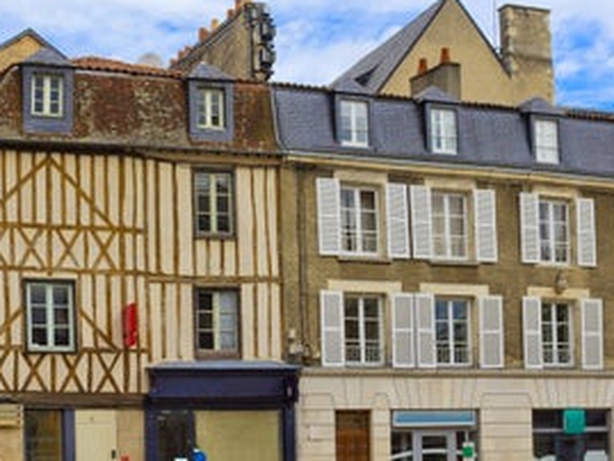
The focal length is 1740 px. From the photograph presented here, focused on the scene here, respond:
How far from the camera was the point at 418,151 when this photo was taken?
3066cm

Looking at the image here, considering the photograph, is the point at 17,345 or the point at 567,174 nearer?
the point at 17,345

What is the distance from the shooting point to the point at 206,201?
93.8ft

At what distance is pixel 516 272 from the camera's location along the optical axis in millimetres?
31357

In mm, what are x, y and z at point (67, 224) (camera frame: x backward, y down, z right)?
(-27427, -84, -3800)

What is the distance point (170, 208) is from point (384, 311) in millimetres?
4309

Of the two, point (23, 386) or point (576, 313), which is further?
point (576, 313)

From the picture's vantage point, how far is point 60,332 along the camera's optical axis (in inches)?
1079

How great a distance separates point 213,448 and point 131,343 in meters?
2.25

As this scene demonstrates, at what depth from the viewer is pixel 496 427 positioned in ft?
101

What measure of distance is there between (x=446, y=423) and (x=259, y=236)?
478 centimetres

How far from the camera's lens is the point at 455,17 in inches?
1504

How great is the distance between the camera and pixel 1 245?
26.9 meters

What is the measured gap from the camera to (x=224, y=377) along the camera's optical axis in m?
28.1

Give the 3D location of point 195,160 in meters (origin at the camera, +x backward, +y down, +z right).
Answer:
(-28.43, -1.14, -1.83)

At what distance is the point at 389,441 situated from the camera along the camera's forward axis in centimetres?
2971

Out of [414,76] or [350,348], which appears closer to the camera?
[350,348]

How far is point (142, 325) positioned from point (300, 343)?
8.88 ft

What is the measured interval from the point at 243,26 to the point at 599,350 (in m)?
8.96

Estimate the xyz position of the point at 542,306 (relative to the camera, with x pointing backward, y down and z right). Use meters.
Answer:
(-31.67, 1.35, 4.16)

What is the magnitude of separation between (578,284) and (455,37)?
26.5ft
